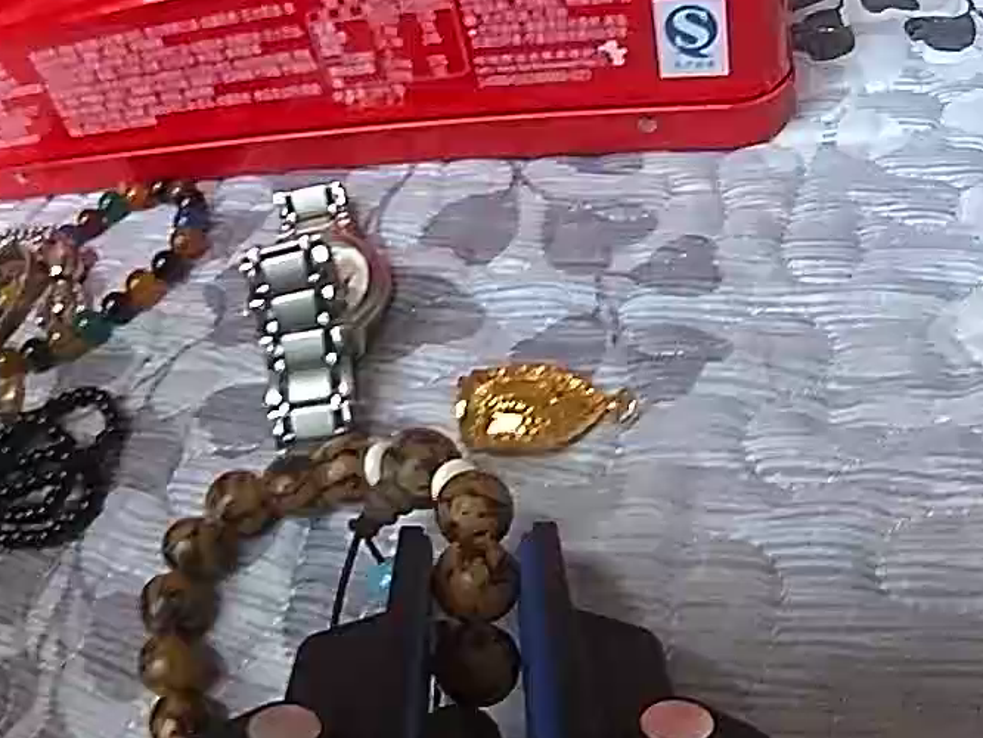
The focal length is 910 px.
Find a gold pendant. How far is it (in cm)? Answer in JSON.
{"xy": [542, 409], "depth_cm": 15.7}
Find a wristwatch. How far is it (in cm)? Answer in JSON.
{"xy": [315, 319], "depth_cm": 16.6}
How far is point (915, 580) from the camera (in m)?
0.123
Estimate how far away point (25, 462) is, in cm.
17.7
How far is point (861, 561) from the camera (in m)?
0.128
